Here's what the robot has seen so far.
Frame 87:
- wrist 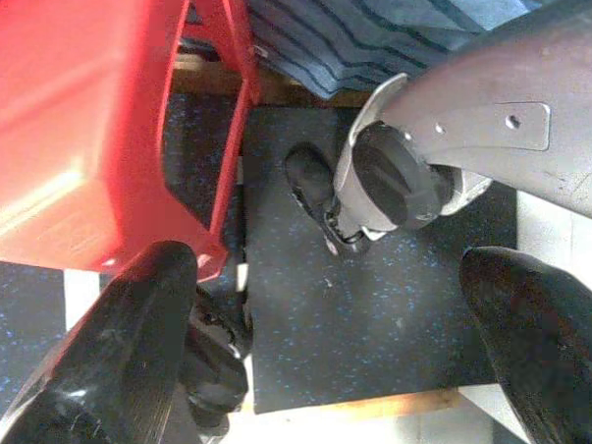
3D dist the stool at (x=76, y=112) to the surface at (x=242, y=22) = 31.7 cm.
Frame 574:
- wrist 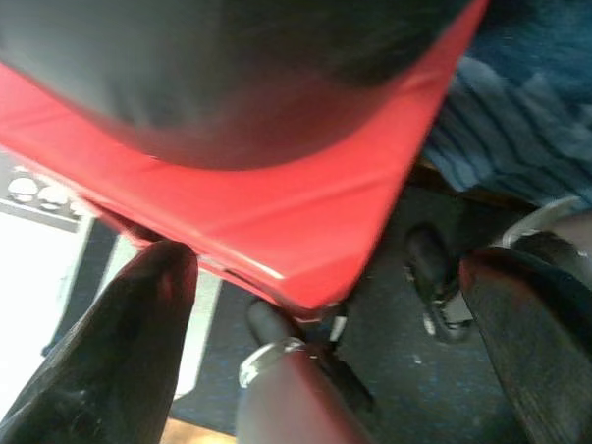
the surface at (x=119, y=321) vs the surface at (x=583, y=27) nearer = The surface at (x=119, y=321).
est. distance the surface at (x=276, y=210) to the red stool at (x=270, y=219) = 0.6 cm.
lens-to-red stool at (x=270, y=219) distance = 23.3 cm.
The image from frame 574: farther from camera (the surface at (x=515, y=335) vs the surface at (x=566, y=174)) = The surface at (x=566, y=174).
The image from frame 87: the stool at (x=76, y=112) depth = 16.2 cm.
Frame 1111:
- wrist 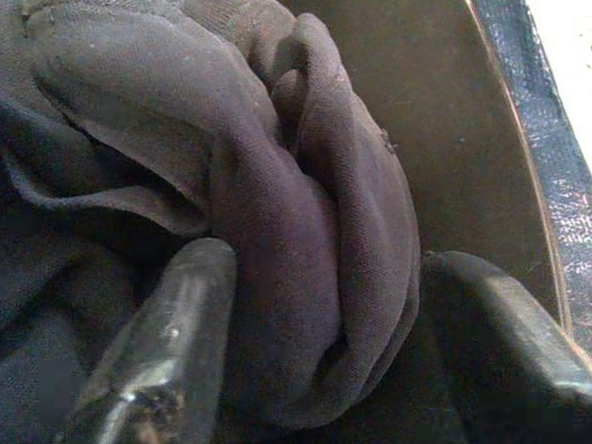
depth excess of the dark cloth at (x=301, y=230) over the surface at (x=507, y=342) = 3.7 cm.
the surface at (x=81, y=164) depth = 10.4 cm.
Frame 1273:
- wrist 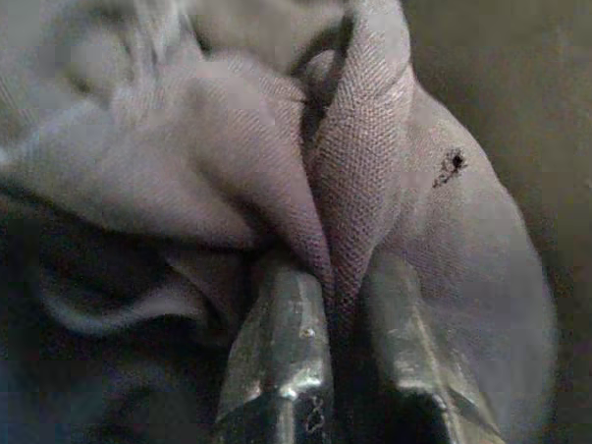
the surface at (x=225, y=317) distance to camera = 8.2 cm.
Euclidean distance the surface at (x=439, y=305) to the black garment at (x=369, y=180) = 4.2 cm.
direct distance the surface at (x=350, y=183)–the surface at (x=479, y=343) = 5.6 cm.
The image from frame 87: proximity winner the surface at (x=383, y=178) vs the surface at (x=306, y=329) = The surface at (x=383, y=178).
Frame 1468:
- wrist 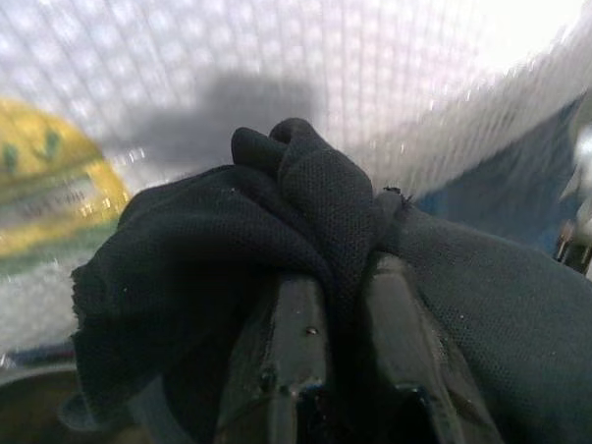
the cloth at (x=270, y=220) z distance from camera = 7.6 cm.
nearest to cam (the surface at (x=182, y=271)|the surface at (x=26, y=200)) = The surface at (x=182, y=271).
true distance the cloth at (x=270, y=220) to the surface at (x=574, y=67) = 30.8 cm.
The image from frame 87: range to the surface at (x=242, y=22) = 42.6 cm.
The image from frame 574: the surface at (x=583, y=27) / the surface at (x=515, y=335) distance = 32.2 cm.
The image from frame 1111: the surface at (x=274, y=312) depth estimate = 10.6 cm.
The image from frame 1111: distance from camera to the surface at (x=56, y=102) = 10.4 cm.
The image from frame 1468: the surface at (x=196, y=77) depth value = 14.3 cm.
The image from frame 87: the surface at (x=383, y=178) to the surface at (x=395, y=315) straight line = 45.9 cm.
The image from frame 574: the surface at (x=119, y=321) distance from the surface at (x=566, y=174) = 55.0 cm.
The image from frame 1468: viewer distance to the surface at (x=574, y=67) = 27.9 cm.
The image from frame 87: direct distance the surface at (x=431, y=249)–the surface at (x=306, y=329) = 24.8 cm.
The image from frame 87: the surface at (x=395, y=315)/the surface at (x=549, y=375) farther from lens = The surface at (x=395, y=315).
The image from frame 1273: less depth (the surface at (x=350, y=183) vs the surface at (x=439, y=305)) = The surface at (x=350, y=183).
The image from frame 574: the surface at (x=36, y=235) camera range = 73.3 cm.
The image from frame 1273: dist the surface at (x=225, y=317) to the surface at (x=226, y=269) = 1.0 cm.
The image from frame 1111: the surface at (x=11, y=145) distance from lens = 10.3 cm.
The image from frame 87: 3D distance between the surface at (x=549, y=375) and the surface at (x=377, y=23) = 38.1 cm.
